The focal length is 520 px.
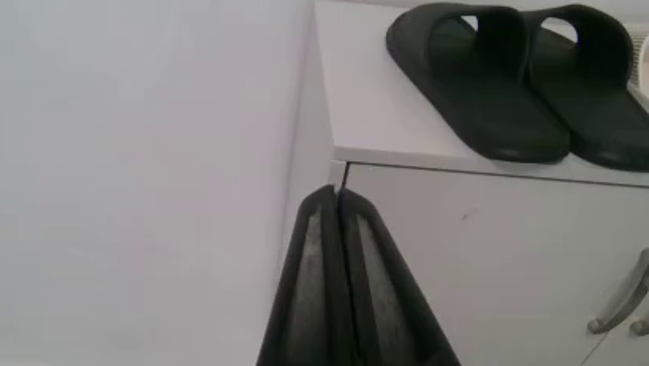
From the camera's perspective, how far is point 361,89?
11.82 inches

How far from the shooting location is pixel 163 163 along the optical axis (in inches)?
20.54

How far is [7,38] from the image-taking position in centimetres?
44.2

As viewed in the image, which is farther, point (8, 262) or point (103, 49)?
point (8, 262)

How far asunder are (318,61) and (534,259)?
0.181 m

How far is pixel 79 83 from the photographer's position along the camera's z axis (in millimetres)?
469

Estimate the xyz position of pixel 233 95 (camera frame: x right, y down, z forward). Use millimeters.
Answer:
(-87, -81, 487)

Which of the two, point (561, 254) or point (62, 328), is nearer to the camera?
point (561, 254)

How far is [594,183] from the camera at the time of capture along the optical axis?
0.276m

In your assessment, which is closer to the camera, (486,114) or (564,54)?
(486,114)

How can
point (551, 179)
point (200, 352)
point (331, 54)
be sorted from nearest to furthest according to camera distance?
point (551, 179), point (331, 54), point (200, 352)

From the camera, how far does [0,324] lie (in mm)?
642

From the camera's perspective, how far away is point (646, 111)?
12.29 inches

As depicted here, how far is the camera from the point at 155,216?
559 mm

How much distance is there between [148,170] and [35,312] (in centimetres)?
28.5

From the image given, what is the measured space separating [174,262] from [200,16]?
28.9 cm

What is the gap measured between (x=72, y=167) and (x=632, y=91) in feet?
1.590

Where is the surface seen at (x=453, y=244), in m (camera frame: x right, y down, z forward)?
(0.070, 0.034, 0.290)

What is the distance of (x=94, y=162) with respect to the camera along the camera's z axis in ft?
1.689

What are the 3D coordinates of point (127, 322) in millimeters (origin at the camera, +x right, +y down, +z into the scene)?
(-262, 184, 656)

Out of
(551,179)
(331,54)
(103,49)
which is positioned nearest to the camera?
(551,179)

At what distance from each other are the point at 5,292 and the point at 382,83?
55.7 centimetres

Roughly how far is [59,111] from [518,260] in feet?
1.381
